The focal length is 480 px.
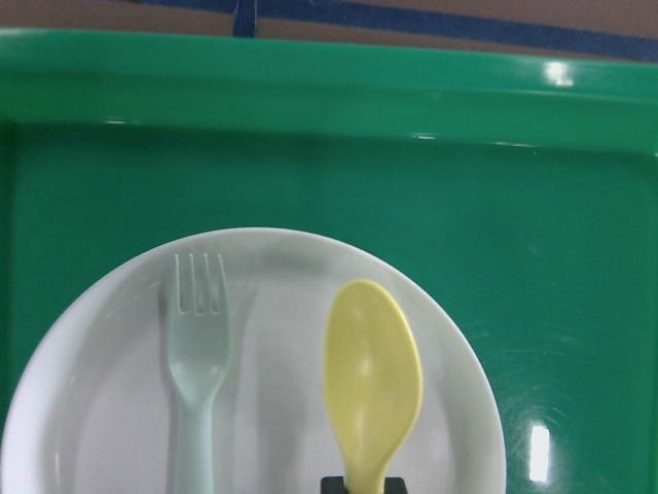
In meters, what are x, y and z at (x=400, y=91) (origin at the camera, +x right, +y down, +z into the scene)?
(0.024, -0.054, 0.162)

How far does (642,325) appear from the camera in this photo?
0.199 m

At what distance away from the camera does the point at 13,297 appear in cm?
18.5

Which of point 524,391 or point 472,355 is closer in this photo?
point 472,355

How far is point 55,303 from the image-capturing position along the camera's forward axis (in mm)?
187

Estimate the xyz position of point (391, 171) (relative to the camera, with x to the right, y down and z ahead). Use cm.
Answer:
(2.5, -3.1, 19.2)

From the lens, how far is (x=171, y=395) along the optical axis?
0.184m

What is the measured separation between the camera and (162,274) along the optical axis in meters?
0.181

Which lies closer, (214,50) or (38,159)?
(214,50)

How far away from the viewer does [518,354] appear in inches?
7.74

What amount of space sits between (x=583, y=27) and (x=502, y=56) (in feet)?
0.206

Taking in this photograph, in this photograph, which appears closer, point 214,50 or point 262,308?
point 214,50

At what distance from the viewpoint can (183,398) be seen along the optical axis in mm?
182

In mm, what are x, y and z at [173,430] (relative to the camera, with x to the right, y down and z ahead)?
(-60, 70, 184)

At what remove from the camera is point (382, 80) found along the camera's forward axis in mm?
160

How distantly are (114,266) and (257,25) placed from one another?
0.111 m

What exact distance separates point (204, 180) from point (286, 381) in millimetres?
85

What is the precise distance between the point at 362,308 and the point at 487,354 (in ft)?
0.225

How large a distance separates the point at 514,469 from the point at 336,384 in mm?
96

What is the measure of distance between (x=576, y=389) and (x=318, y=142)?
0.482ft

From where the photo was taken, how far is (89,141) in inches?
7.29
